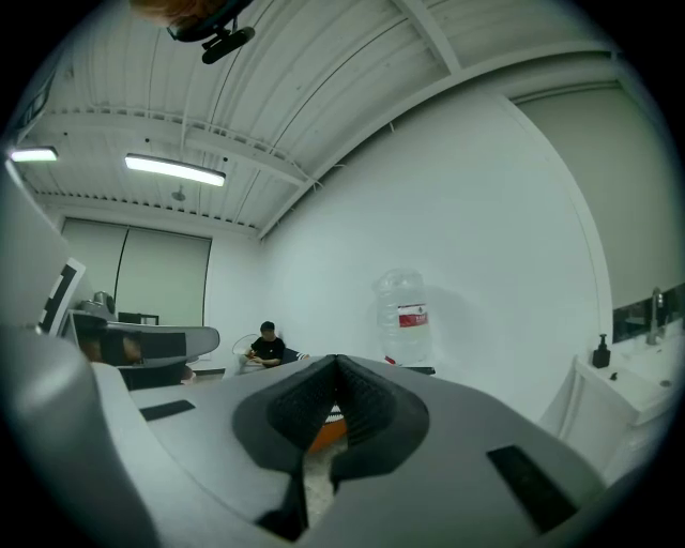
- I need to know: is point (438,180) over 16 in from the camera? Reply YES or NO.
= YES
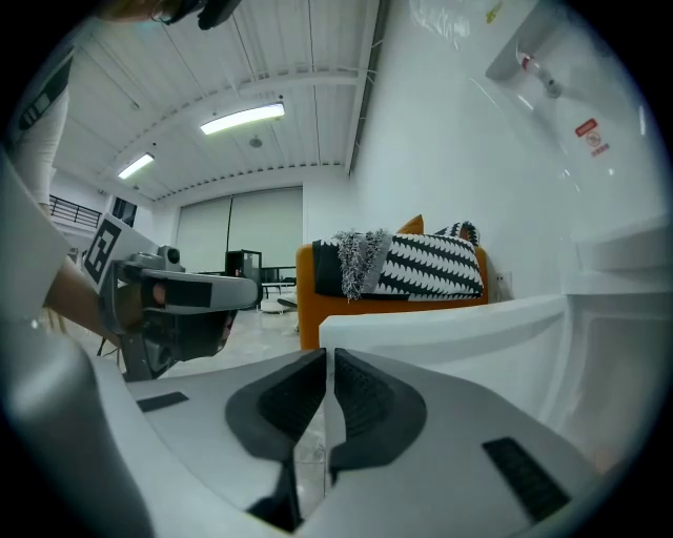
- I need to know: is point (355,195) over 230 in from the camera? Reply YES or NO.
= NO
